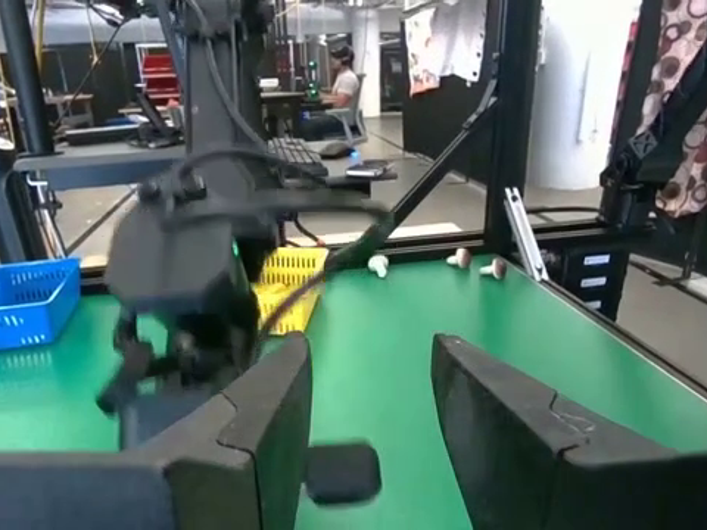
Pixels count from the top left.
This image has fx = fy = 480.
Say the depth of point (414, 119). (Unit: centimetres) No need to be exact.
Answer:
506
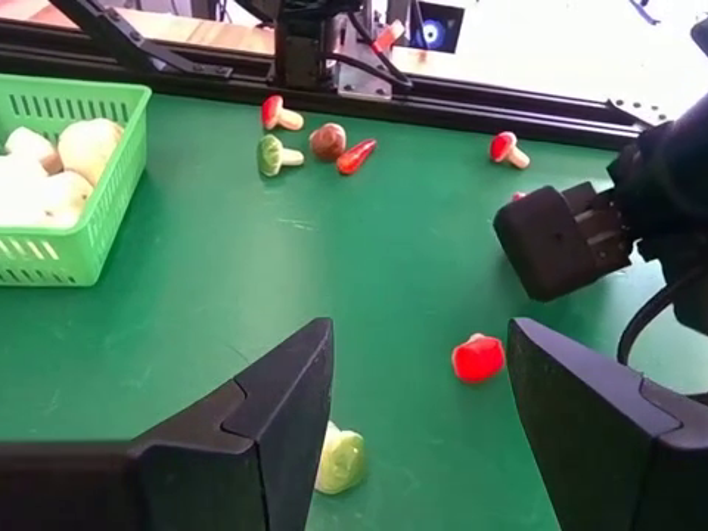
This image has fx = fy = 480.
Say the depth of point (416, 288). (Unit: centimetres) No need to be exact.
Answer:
31
